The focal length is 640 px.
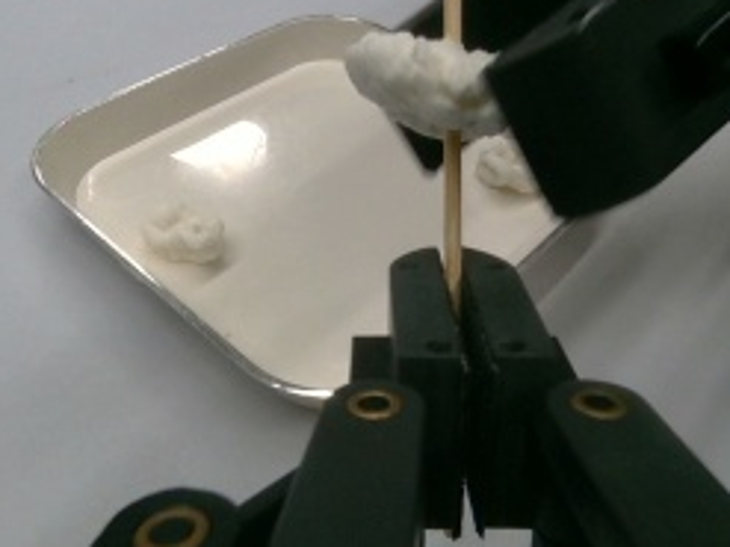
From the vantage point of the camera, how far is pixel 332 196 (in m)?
0.216

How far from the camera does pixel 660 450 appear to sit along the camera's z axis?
2.46 inches

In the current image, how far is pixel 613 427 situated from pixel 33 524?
129mm

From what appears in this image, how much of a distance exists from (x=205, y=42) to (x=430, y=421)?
256mm

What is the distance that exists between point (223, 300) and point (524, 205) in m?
0.105

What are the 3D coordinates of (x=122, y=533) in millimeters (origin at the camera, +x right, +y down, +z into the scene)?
(-22, 23, 58)

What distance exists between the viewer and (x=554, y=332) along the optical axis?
0.183 m

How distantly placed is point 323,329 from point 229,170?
0.257ft

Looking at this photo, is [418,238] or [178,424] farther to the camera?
[418,238]

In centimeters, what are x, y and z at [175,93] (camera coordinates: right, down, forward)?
(-7.0, -6.7, 23.6)

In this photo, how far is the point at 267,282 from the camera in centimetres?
18.9

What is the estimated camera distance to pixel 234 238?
0.201 meters

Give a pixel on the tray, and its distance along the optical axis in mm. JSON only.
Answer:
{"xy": [69, 146], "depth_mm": 211}

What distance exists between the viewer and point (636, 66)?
71 mm

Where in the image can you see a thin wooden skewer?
(453, 187)

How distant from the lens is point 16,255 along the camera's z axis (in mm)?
196

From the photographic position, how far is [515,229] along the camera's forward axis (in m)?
0.209

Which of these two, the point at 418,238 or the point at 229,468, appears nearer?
the point at 229,468

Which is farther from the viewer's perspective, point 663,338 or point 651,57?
point 663,338
